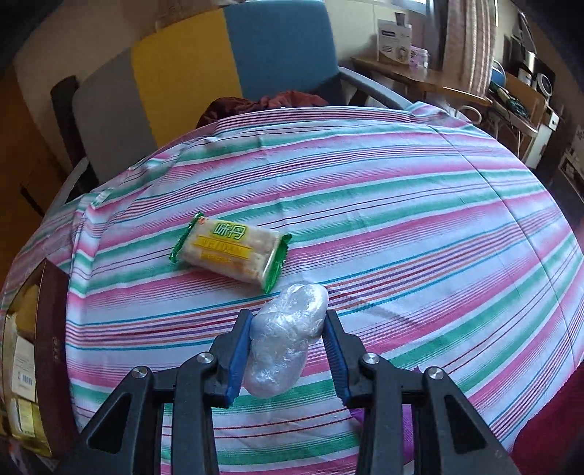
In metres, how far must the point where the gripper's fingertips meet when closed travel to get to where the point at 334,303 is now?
0.058

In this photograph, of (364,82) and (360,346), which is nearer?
(360,346)

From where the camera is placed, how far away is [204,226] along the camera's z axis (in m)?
0.208

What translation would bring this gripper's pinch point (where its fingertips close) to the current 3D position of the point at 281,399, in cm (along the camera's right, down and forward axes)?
(-0.5, 6.6, 0.7)

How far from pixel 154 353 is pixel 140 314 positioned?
0.045 m

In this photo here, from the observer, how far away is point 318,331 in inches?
4.04

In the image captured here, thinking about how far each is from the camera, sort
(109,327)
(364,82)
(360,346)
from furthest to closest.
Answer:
(364,82), (109,327), (360,346)

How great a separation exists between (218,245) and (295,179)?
12.7 cm

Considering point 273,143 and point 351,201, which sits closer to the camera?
point 351,201

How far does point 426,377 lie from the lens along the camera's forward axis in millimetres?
61

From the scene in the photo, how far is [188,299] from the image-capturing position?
188 mm

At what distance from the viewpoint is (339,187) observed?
24.4 centimetres

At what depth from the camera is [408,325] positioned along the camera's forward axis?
154 mm

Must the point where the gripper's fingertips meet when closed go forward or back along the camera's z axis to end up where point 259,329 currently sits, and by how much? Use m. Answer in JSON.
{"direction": "back", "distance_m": 0.028}

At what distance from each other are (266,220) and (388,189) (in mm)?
146

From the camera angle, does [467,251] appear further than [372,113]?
No

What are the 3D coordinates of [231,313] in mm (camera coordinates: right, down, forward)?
(-46, 48, 178)

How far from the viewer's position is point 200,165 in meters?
0.292

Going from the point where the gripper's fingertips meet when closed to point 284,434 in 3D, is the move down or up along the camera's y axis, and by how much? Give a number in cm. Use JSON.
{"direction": "down", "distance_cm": 8.9}

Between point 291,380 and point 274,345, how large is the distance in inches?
0.89

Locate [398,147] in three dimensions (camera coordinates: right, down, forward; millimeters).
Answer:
(170, -164, 283)

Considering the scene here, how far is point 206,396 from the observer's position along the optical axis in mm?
60

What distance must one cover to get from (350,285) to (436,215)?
13.8cm

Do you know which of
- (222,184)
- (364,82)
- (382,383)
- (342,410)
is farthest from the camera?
(364,82)

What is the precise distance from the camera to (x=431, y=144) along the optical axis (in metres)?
0.287

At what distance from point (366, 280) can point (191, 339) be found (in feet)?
0.513

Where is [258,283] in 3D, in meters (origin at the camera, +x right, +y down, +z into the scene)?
(-0.023, 0.023, 0.178)
